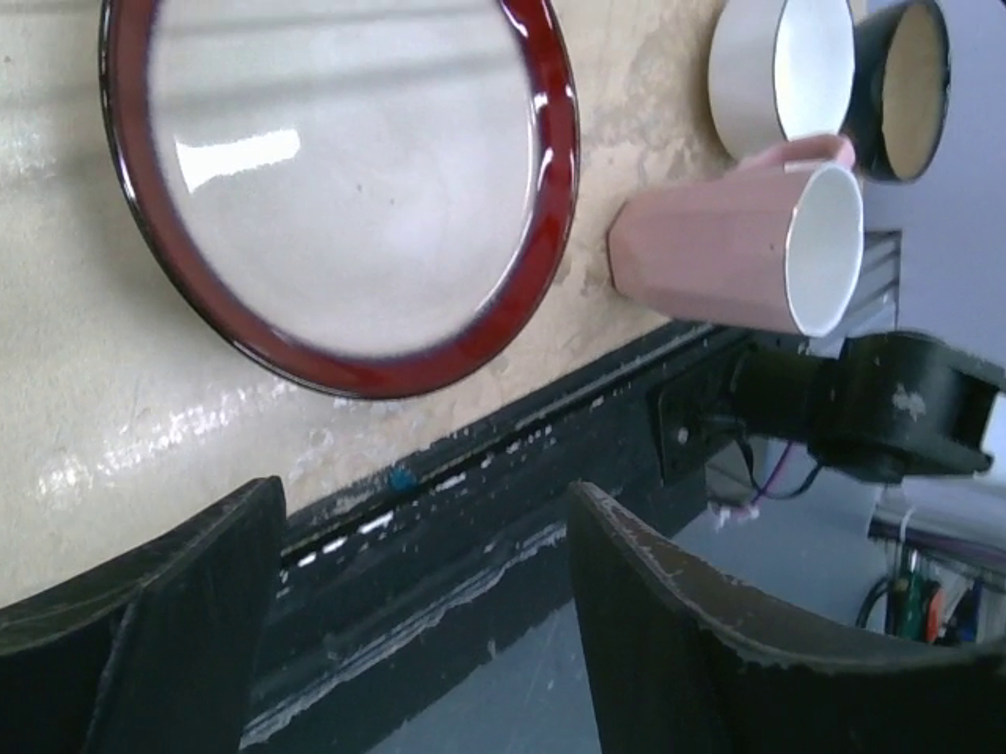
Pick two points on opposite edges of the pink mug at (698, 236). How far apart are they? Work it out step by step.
True size ≈ 12.8 cm
Opposite edges: (609, 236), (862, 236)
Apparent size = 862 - 609 = 253 px
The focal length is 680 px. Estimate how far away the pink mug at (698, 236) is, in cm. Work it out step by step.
Depth = focal length * true size / apparent size = 680 * 12.8 / 253 = 34.4 cm
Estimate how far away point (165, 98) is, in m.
0.213
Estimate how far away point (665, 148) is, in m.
0.413
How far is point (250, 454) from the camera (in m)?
0.276
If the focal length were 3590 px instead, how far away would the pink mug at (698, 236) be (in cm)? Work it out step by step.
Depth = focal length * true size / apparent size = 3590 * 12.8 / 253 = 181.6 cm
